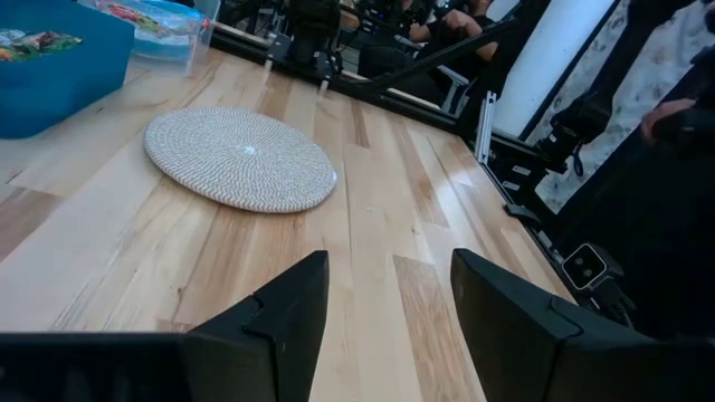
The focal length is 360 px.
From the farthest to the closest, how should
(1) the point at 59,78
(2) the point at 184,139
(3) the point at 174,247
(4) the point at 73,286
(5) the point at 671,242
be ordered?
1. (5) the point at 671,242
2. (2) the point at 184,139
3. (1) the point at 59,78
4. (3) the point at 174,247
5. (4) the point at 73,286

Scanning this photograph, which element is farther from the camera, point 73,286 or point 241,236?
point 241,236

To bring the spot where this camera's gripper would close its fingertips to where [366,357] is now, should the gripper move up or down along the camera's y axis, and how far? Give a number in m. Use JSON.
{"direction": "down", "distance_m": 0.086}

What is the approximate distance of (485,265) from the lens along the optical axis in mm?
92

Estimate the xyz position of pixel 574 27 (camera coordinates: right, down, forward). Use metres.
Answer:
(1.747, -1.447, 2.917)

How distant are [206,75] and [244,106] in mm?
97

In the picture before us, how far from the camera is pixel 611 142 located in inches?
89.45

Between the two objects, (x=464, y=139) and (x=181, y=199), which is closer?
(x=181, y=199)

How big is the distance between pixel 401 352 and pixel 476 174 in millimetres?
436

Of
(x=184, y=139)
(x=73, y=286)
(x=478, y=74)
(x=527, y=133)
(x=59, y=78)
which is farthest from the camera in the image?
(x=527, y=133)

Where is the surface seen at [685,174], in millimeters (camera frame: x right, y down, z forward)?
(1669, -154, 1837)

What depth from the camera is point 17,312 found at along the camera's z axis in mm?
187

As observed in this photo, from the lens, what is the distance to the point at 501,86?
726 millimetres

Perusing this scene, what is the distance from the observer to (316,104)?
0.607 metres

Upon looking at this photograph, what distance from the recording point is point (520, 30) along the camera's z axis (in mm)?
662

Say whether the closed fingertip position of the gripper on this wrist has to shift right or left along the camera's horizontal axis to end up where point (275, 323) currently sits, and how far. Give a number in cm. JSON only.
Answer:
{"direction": "left", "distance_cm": 2.5}

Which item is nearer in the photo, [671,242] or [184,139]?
[184,139]

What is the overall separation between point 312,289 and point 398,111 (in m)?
0.695

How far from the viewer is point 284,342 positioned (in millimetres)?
64

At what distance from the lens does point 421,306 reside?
308mm

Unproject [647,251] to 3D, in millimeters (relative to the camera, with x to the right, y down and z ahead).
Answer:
(1537, 252, 1916)

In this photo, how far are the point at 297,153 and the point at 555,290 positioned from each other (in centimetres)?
33.9

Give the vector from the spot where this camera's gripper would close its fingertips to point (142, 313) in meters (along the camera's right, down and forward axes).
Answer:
(-0.138, 0.045, 0.102)

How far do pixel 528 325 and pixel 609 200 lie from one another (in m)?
2.601

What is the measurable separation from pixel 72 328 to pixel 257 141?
26.4 centimetres

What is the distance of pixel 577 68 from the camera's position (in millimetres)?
2797

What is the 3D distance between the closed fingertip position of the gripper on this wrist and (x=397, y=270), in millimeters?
231
